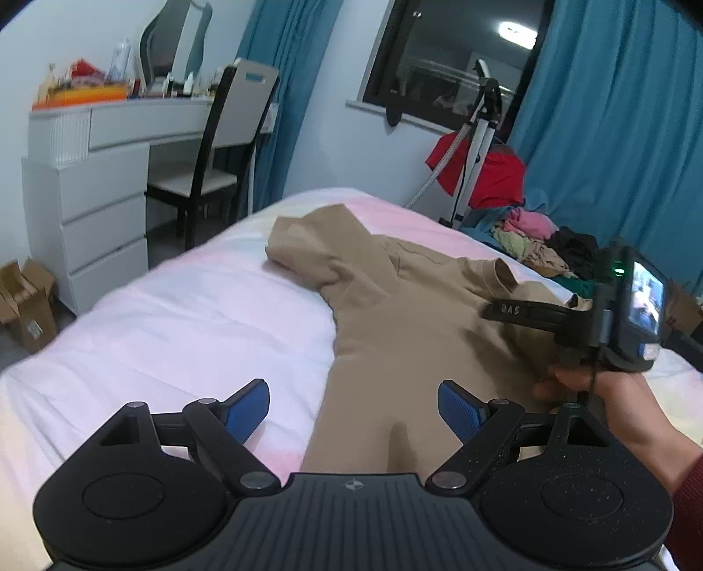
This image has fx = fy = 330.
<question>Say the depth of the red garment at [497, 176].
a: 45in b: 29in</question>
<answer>a</answer>
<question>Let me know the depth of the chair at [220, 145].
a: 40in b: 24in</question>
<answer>a</answer>
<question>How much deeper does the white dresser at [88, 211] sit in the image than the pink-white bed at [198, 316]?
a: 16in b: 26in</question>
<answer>a</answer>
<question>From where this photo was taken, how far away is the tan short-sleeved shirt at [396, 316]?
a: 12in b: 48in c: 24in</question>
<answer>a</answer>
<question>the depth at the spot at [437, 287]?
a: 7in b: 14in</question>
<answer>b</answer>
